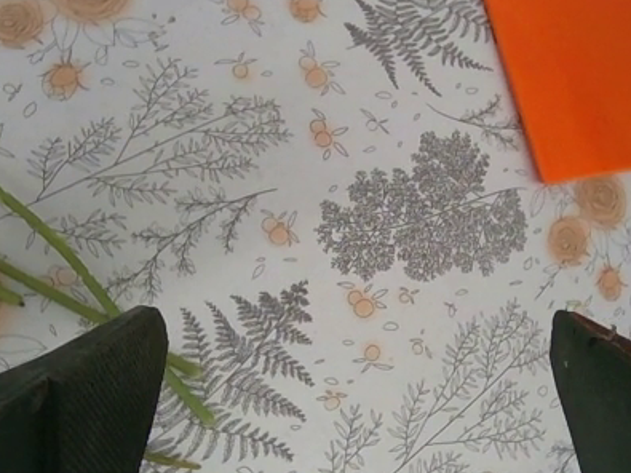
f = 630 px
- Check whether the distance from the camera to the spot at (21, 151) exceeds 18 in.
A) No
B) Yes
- A
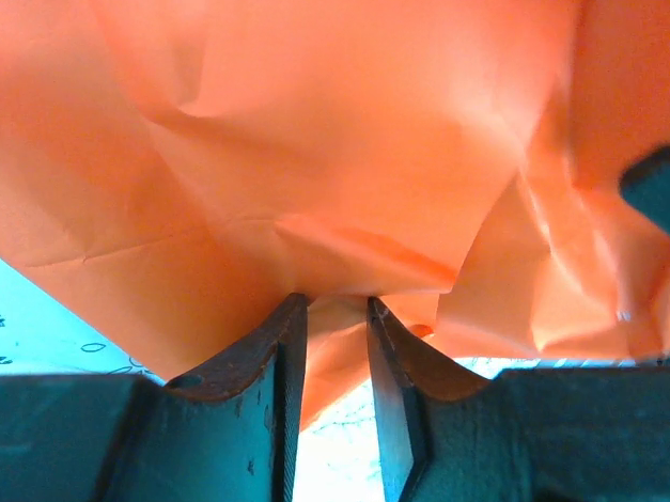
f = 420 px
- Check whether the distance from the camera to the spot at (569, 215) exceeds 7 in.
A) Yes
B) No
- B
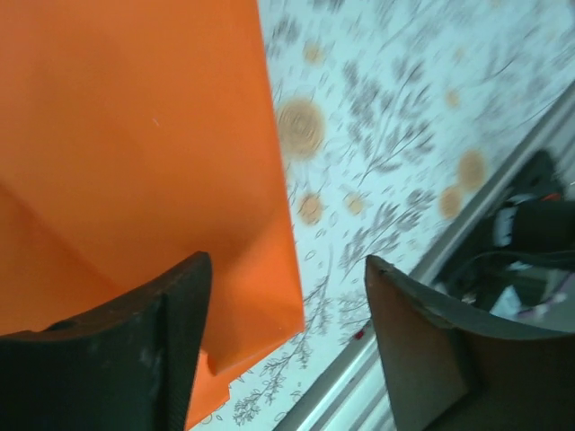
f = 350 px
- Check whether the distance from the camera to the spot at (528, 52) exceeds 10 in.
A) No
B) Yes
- B
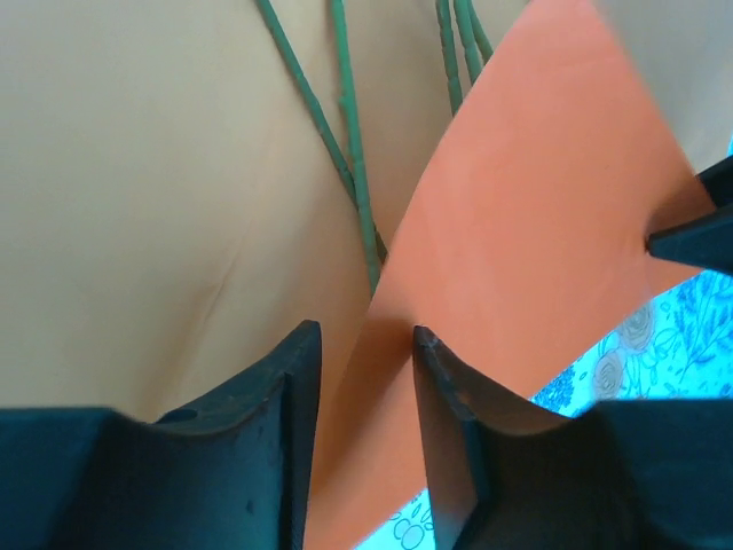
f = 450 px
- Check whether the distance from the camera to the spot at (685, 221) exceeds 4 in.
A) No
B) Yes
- B
